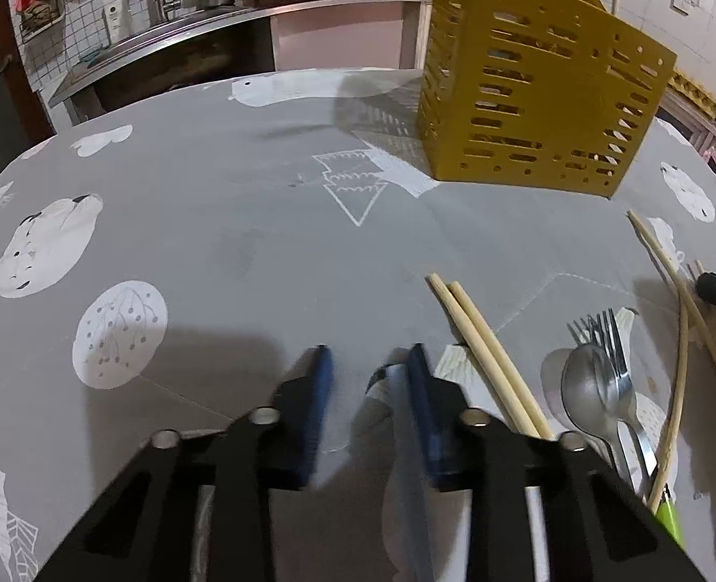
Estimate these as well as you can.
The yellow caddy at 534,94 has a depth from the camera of 5.3 inches.
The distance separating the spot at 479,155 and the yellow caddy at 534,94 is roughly 2.0 inches.
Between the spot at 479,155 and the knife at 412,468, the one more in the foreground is the knife at 412,468.
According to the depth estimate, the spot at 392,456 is 4.2 inches from the camera.
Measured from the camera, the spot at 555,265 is 6.0 inches away.
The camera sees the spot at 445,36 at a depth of 5.4 inches.
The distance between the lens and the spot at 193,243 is 6.1 inches.
